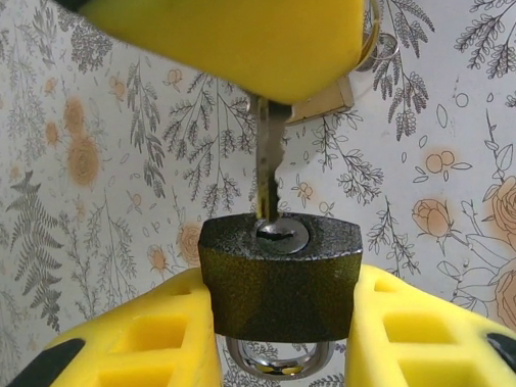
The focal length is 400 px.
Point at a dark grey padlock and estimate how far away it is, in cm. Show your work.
Location: (280, 279)
Edges: (203, 278), (358, 278)
Size in the image = 358 - 203 = 155 px
Real size ≈ 3.1 cm
Depth = focal length × real size / size in the image = 400 × 3.1 / 155 = 8.0 cm
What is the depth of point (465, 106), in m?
0.18
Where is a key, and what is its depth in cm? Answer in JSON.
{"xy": [273, 114], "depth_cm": 7.1}
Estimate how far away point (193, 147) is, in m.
0.28
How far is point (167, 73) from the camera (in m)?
0.29
